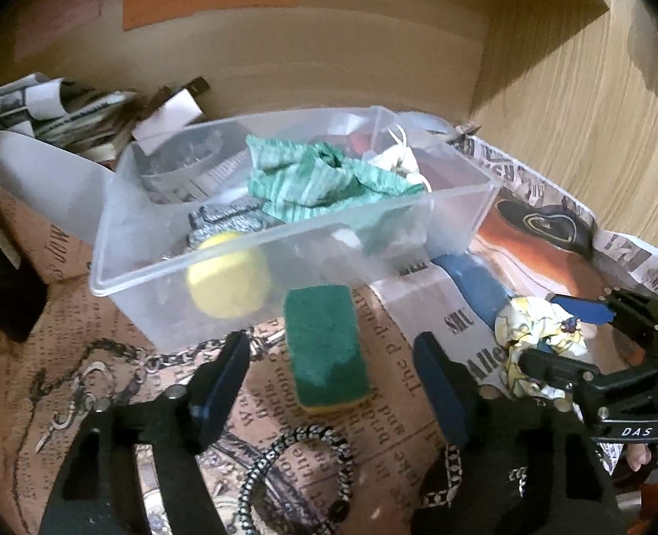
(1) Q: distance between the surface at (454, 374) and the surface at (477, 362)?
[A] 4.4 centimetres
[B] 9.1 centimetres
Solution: B
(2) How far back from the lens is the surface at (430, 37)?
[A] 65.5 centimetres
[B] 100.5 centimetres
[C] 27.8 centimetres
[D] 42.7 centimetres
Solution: C
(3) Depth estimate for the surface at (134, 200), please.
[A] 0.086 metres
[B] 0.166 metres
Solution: B
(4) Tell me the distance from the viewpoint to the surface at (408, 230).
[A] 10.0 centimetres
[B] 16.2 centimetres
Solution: B
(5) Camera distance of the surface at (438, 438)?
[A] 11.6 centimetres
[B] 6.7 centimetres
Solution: A
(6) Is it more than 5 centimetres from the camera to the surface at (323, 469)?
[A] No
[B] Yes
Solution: B
